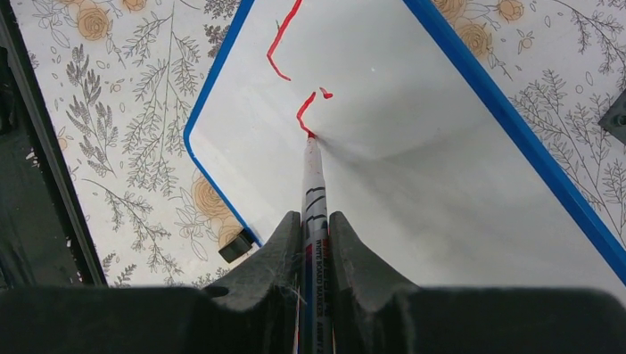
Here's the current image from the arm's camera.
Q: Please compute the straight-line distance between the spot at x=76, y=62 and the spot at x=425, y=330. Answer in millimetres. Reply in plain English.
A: Approximately 369 mm.
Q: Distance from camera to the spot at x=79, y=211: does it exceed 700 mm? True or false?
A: False
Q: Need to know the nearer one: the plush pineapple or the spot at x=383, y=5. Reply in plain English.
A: I can't answer that: there isn't a plush pineapple in the photo.
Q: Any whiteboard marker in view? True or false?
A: True
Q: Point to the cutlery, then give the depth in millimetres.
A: The camera can't see the cutlery from here.
